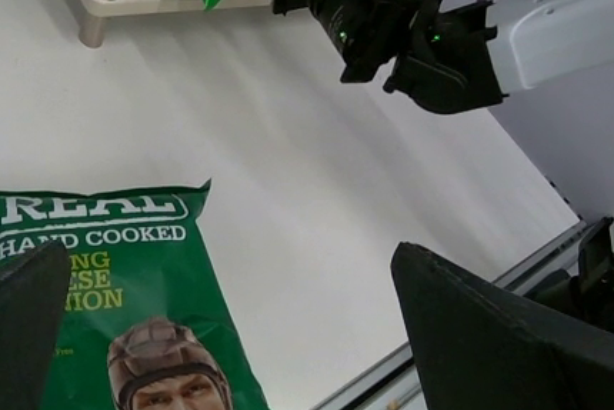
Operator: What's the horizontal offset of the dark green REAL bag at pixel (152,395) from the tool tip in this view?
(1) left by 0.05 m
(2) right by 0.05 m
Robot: (1) left by 0.05 m
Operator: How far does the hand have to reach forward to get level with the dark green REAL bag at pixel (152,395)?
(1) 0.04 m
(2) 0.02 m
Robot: (1) 0.04 m
